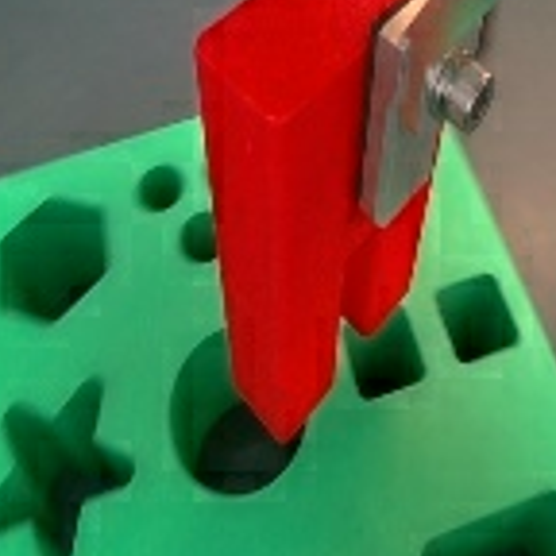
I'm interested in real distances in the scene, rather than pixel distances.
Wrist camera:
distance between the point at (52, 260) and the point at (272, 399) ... 171 mm
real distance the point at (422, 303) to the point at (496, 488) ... 60 mm
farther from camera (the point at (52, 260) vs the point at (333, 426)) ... The point at (52, 260)
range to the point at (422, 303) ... 237 mm
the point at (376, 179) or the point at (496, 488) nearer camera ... The point at (376, 179)
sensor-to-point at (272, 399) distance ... 165 mm
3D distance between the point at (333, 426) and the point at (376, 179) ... 110 mm
